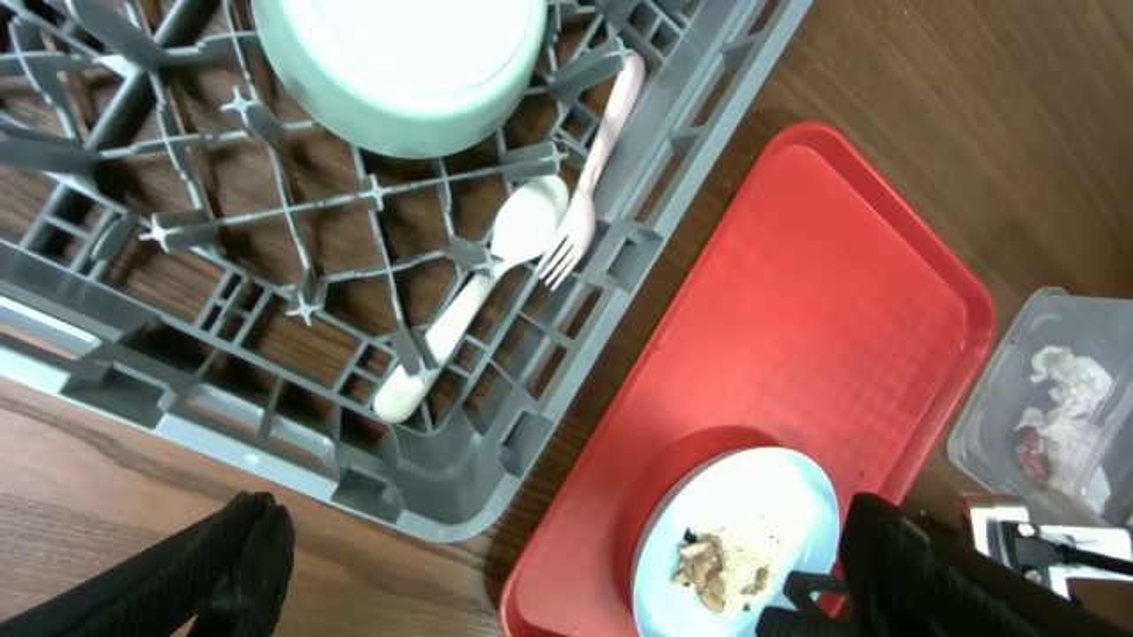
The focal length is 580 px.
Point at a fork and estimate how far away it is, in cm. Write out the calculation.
Location: (593, 151)
Edges: (551, 289), (642, 60)
Span in the image = √((642 − 551)² + (289 − 60)²) = 246 px
Real span ≈ 13.7 cm
Distance from the camera = focal length × real span ÷ span in the image = 580 × 13.7 ÷ 246 = 32.3 cm
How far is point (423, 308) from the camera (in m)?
0.322
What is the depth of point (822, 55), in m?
0.388
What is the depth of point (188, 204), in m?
0.274
